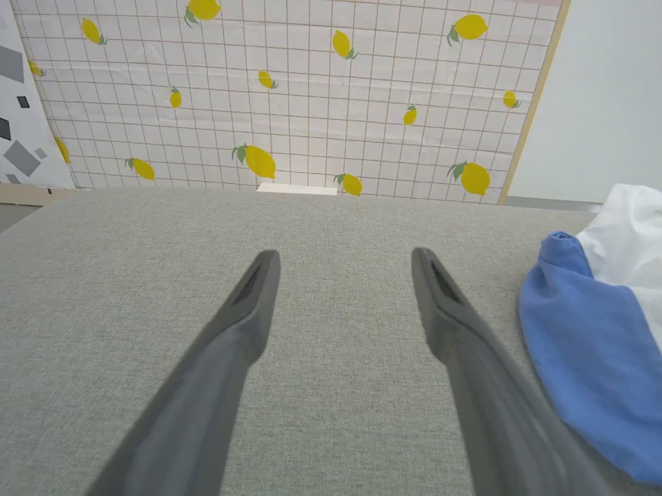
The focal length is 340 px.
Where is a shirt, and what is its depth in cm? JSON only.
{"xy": [652, 330], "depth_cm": 18.3}
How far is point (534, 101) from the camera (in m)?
0.80
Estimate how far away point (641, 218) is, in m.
0.22
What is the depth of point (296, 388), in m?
0.19
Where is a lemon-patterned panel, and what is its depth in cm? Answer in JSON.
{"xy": [308, 89], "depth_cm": 81.0}
